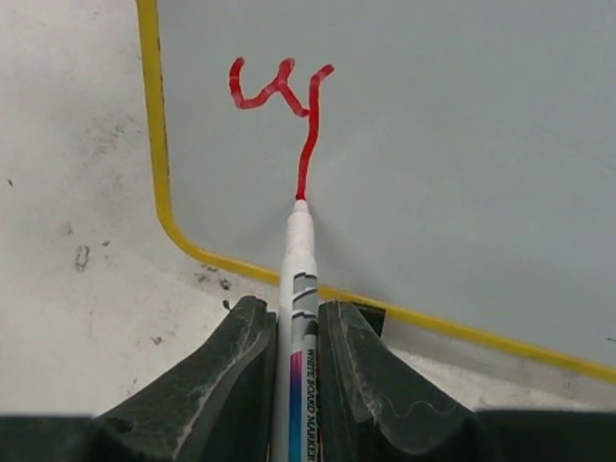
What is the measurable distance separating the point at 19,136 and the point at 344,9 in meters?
0.194

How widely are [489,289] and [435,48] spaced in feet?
0.260

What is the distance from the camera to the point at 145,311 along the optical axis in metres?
0.246

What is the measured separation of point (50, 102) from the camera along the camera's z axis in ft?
0.964

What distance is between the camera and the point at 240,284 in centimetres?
24.5

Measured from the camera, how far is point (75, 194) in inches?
10.69

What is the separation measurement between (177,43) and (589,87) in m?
0.114

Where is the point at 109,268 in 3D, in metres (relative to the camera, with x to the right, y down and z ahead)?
(-0.082, 0.016, 0.255)

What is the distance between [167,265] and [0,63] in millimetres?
148

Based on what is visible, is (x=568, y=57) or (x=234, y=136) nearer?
(x=568, y=57)

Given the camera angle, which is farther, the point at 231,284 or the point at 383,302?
the point at 231,284

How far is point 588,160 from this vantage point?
0.159m

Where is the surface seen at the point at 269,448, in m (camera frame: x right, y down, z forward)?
(-0.007, 0.039, 0.111)

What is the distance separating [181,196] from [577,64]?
0.133 m

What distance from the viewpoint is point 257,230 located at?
214 mm

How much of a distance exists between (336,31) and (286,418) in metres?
0.100

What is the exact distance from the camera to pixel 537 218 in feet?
0.572

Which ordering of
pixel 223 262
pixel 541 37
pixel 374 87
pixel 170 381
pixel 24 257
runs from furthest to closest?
pixel 24 257, pixel 223 262, pixel 374 87, pixel 541 37, pixel 170 381

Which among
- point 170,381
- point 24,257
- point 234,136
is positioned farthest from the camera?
point 24,257

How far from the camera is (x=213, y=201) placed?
21.4 cm

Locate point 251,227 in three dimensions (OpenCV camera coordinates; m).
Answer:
(-0.020, -0.001, 0.214)

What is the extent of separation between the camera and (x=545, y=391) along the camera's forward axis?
0.217m
